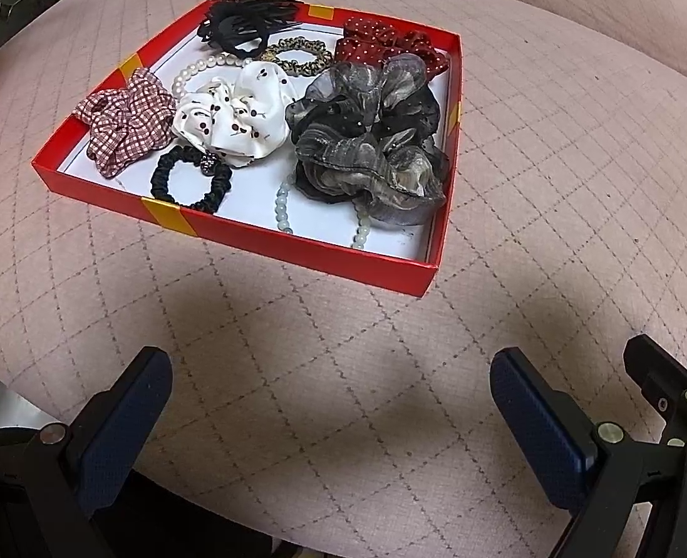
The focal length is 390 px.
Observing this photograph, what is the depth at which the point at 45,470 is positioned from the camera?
0.172ft

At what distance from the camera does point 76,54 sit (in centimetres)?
31.0

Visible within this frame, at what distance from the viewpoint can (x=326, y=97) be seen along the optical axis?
19.7 cm

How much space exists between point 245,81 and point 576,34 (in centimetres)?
49.8

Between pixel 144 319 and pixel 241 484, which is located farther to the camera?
pixel 144 319

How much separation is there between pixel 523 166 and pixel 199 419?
0.265m

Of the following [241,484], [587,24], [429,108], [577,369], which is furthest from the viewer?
[587,24]

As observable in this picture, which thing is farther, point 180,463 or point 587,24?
point 587,24

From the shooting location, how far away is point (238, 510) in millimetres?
151

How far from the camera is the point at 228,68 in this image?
276 millimetres

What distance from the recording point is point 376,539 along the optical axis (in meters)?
0.150

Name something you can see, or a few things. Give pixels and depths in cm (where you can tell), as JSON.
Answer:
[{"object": "grey-black organza scrunchie", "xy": [366, 135], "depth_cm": 17.7}, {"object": "red box", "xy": [271, 247], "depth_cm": 19.0}, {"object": "white dotted scrunchie", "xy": [234, 112], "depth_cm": 19.0}, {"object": "checked scrunchie", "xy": [124, 121], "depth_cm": 21.0}, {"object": "black bead band", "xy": [191, 178]}]

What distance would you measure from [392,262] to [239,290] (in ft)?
0.256

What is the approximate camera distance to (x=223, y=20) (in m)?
0.259

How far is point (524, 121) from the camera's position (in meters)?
0.282

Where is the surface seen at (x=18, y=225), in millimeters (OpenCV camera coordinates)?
(-230, -31, 199)

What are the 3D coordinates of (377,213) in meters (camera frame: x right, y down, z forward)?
(0.017, -0.033, 0.192)

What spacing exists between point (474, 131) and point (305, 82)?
0.137 meters
